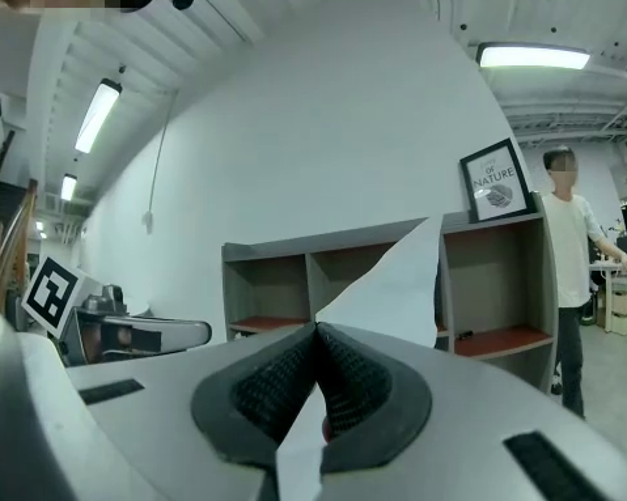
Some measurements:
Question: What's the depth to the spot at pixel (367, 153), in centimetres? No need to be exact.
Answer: 57

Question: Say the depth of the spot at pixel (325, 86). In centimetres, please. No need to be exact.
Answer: 65

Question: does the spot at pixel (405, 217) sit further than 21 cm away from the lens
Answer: yes

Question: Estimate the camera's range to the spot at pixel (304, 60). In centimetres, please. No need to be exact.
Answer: 70

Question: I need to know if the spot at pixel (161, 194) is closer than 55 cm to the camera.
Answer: no

